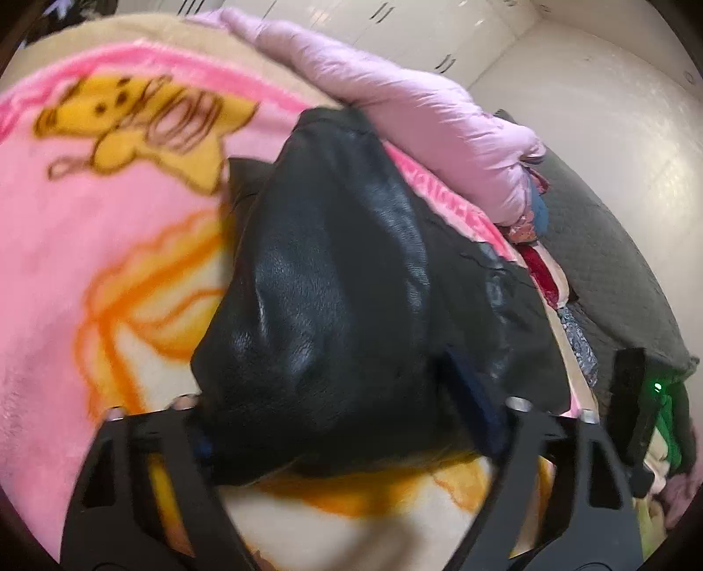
What distance is the surface at <531, 246> from the camera at? Answer in inches. Just the number.
39.4

The surface at <332, 459> is how far from the camera? Answer in inches. Just the number.
3.3

Please report the distance between the lens and the surface at <295, 169>. Answer in inches. Just the number.
5.2

Depth estimate for the surface at <256, 302>, please. Answer in inches. Just the number.
3.6

For the surface at <548, 133> and the surface at <209, 189>, whose distance to the camera is larger?
surface at <548, 133>

Find the depth of the surface at <545, 179>. Answer in inches. Just the number.
48.1

